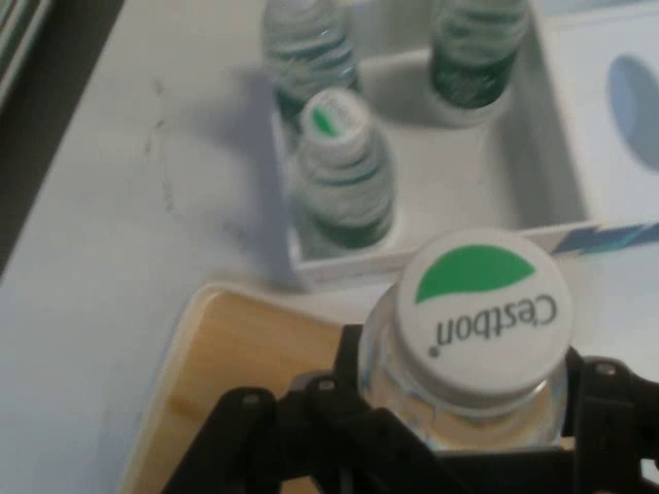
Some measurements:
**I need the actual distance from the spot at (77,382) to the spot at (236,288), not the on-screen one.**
Around 138mm.

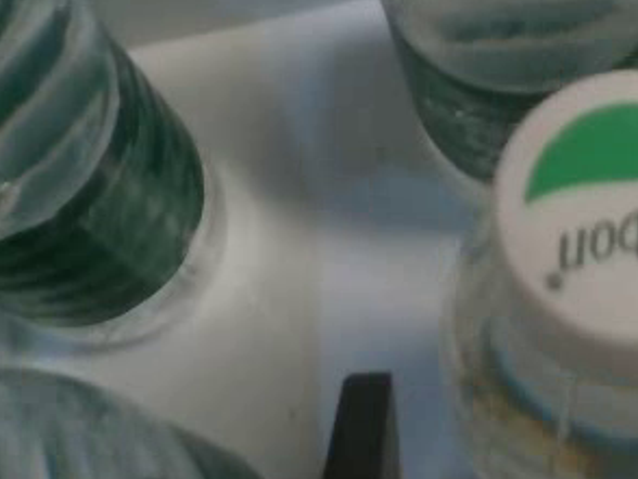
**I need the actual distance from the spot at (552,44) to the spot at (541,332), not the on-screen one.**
Around 101mm.

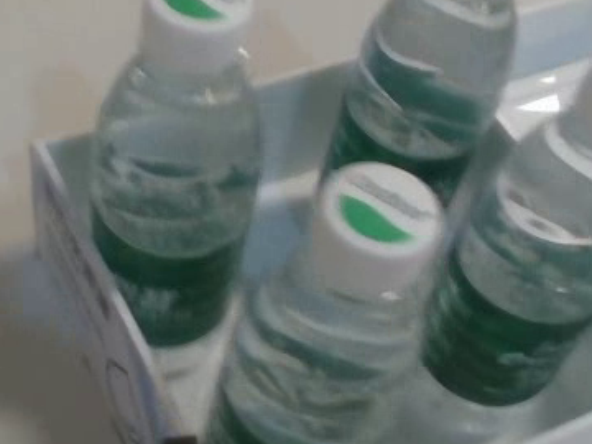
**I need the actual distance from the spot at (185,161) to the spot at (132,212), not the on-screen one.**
Around 32mm.

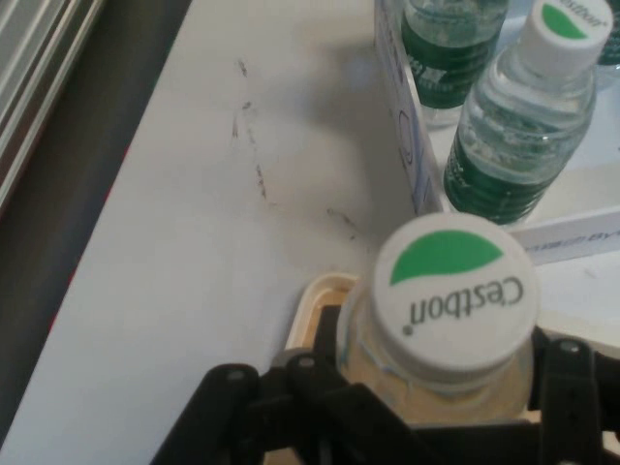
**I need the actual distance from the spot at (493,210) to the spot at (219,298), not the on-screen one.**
Around 186mm.

